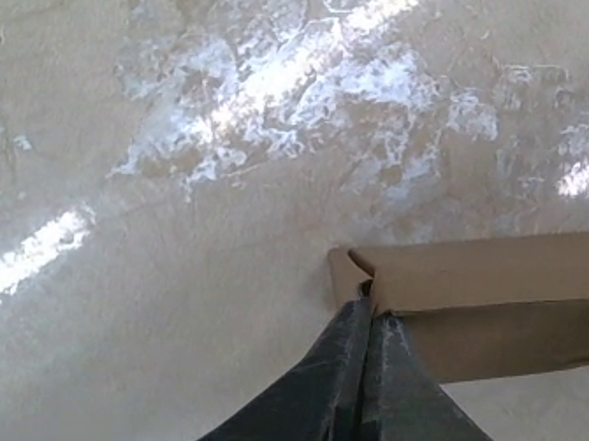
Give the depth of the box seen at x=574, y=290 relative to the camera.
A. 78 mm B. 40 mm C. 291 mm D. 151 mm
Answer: D
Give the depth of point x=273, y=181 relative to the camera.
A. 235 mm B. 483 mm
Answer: A
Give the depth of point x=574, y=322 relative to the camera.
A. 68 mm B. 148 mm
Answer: B
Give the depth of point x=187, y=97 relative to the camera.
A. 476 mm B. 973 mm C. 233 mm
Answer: C
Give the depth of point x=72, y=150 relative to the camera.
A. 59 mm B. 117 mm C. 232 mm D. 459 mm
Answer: C
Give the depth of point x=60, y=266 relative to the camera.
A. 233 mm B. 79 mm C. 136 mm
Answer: A
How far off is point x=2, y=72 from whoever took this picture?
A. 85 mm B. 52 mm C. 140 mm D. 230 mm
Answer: D
